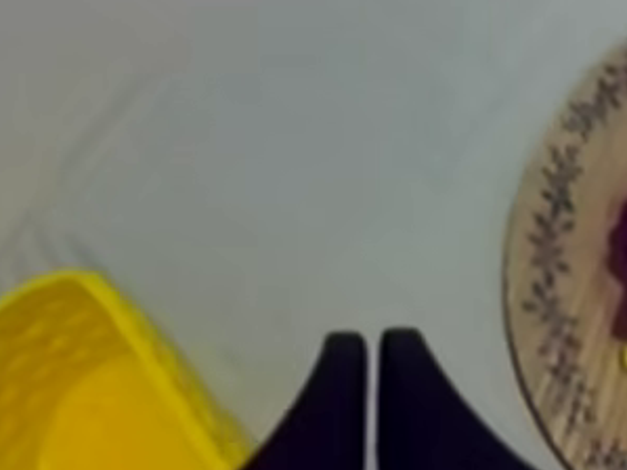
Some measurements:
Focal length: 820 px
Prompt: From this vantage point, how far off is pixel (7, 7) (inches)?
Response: 18.7 inches

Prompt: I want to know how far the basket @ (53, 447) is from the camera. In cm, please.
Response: 49.9 centimetres

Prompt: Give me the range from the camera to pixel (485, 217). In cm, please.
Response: 46.3 centimetres

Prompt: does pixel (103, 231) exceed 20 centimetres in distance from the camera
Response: yes

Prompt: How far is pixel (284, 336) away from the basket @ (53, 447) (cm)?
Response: 17.2 centimetres

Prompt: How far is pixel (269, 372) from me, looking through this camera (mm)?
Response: 486 millimetres

